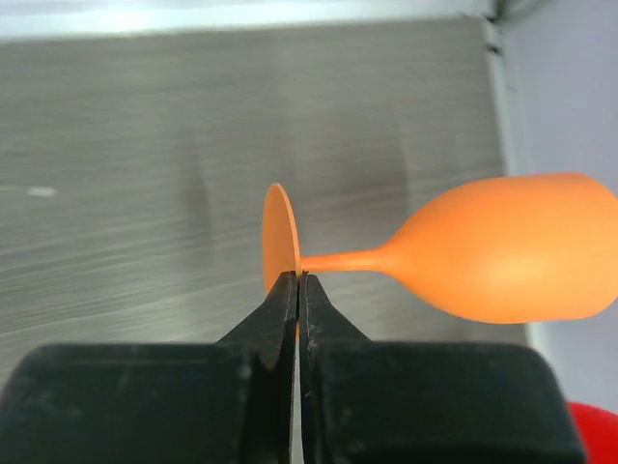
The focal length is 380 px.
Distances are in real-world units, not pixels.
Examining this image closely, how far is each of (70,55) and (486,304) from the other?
1.020 feet

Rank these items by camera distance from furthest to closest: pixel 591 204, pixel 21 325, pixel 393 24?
pixel 393 24
pixel 21 325
pixel 591 204

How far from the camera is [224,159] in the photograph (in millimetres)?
297

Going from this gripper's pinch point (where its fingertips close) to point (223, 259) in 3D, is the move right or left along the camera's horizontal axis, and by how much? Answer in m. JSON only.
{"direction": "left", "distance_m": 0.061}

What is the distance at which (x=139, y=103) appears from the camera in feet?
0.920

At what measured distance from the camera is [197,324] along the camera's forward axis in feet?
0.962

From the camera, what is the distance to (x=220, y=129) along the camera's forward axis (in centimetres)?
29.6

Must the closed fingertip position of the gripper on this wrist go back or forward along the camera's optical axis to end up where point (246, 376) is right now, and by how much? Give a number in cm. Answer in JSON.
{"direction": "back", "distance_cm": 11.1}

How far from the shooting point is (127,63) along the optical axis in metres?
0.278

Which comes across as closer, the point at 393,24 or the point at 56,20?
the point at 56,20

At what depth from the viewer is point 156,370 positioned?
3.3 cm

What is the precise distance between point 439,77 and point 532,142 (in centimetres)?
13.1

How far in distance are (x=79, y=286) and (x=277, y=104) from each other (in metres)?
0.203

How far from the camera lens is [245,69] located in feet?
0.984

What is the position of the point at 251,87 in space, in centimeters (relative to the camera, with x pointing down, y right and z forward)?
(-11.8, -4.2, 30.1)

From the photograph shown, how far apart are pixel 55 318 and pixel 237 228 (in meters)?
0.144

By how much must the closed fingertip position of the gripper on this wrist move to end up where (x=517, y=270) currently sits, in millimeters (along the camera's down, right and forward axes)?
(-4, 92, 9)

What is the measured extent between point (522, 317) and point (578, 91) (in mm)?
279

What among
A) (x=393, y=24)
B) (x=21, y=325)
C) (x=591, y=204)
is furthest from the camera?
(x=393, y=24)

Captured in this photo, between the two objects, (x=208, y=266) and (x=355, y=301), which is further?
(x=355, y=301)

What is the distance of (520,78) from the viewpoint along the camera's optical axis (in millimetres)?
388

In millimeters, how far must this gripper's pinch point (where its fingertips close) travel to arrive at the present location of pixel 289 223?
25

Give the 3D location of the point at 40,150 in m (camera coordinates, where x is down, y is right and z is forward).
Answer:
(-0.061, -0.186, 0.264)

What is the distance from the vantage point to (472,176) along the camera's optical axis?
355mm

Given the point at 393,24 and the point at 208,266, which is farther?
the point at 393,24

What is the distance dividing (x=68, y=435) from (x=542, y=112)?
1.481 ft

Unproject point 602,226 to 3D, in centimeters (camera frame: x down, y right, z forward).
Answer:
(-0.4, 12.3, 15.5)
